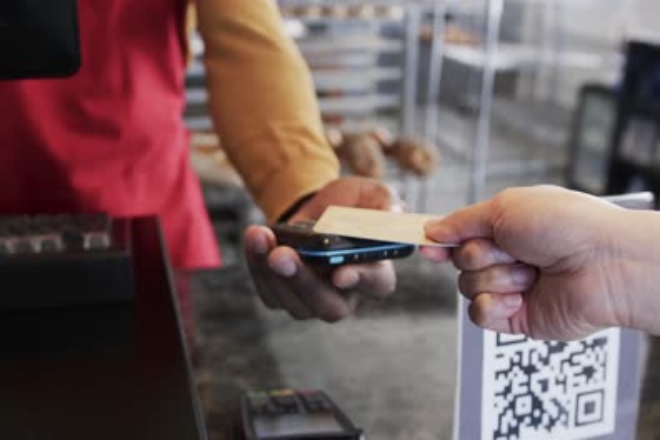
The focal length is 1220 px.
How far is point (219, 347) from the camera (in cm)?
85.0
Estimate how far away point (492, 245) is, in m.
0.67
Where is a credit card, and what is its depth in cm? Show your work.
Position in the image: (377, 225)
Opposite edges: (319, 219), (455, 244)
Span in the image = sqrt((455 - 319)^2 + (244 - 219)^2) = 138 px
True span: about 8.0 cm
Distance = focal length * true span / span in the image = 1220 * 8.0 / 138 = 70.7 cm
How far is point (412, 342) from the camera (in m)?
0.85
